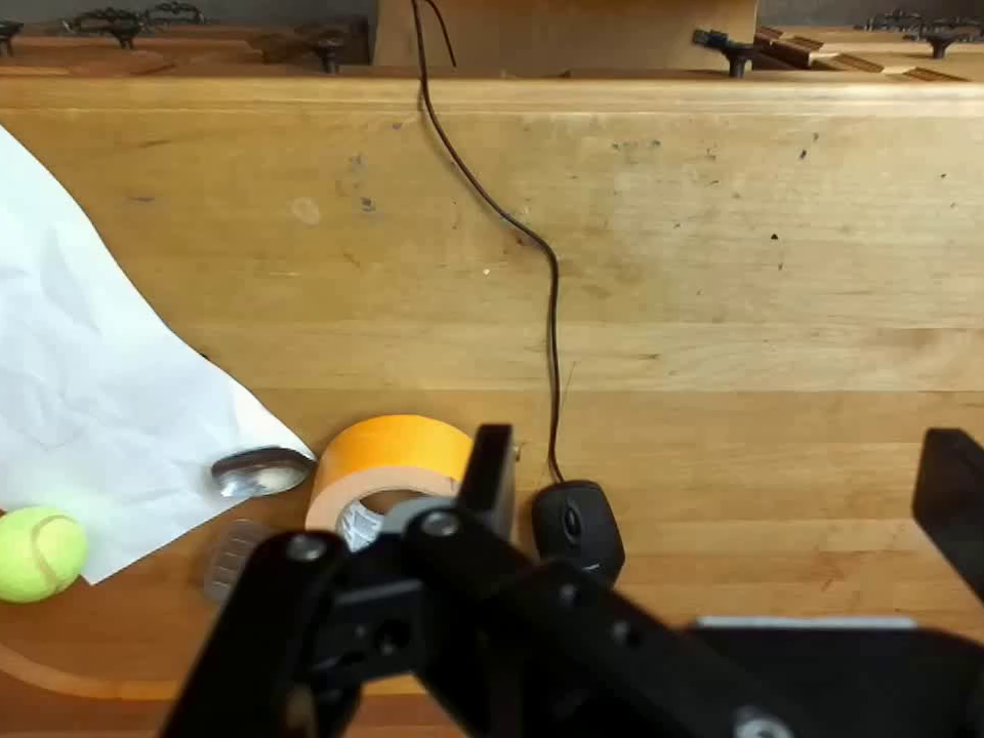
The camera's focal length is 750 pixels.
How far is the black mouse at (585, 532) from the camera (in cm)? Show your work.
Real span: about 5.8 cm
Edges: (537, 545), (617, 525)
Span in the image = sqrt((617 - 537)^2 + (545 - 525)^2) = 82 px
Depth = focal length * real span / span in the image = 750 * 5.8 / 82 = 53.0 cm
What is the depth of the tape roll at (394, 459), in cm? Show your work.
Real span: about 10.7 cm
Edges: (306, 514), (458, 429)
Span in the image = sqrt((458 - 306)^2 + (514 - 429)^2) = 174 px
Depth = focal length * real span / span in the image = 750 * 10.7 / 174 = 46.1 cm
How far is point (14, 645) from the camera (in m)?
0.590
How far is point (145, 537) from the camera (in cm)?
54.6
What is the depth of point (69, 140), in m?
0.419
